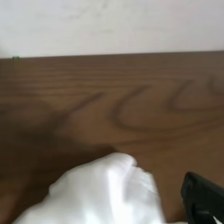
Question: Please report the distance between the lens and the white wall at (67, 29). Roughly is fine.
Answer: 23 cm

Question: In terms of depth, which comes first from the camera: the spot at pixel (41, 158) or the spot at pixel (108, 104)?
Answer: the spot at pixel (41, 158)

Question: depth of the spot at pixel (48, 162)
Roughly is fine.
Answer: 19 cm

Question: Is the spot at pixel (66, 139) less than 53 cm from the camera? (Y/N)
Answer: Y

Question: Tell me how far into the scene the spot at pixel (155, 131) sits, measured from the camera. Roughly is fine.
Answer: 28 cm

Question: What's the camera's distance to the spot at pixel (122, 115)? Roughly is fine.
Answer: 27 cm

